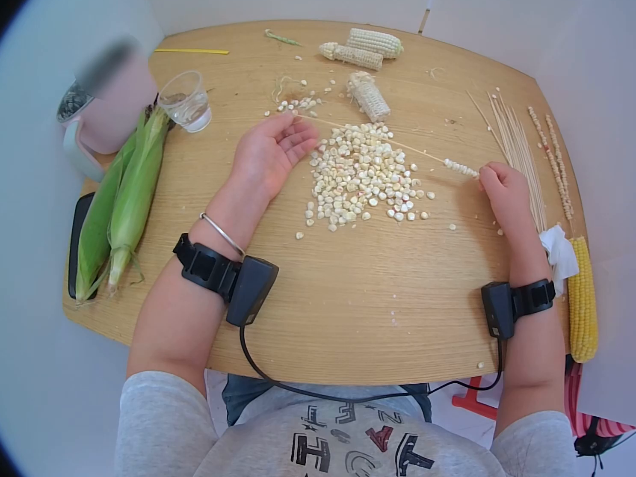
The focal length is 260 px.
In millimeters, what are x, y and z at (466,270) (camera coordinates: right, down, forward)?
(184, 40, 288)

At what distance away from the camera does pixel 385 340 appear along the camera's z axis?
0.271m

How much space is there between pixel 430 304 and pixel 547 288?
0.151m

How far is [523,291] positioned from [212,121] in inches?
18.85

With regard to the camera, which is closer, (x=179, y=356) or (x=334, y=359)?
(x=179, y=356)

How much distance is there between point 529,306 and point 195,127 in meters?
0.503

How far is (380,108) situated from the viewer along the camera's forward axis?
1.029 ft

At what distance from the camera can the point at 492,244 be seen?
0.295 m

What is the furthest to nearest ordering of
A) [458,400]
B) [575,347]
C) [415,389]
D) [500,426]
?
[458,400] > [415,389] > [575,347] > [500,426]

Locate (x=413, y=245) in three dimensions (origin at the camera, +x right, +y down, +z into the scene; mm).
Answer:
(112, 8, 296)

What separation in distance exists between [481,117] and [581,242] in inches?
10.58

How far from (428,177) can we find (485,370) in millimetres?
266

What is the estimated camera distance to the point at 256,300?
0.811 ft

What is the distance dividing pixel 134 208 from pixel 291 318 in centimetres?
23.4

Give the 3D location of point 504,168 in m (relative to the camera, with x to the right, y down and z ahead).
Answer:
(0.225, -0.088, 0.256)

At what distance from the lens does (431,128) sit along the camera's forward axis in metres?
0.339

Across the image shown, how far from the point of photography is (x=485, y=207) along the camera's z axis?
30.7 centimetres

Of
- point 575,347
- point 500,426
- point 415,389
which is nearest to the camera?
point 500,426

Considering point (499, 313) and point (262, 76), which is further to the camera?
point (262, 76)

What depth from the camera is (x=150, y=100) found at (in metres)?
0.310

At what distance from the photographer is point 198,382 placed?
0.226 m

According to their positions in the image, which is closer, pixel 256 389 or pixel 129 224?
pixel 129 224

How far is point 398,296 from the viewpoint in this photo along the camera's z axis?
0.281m
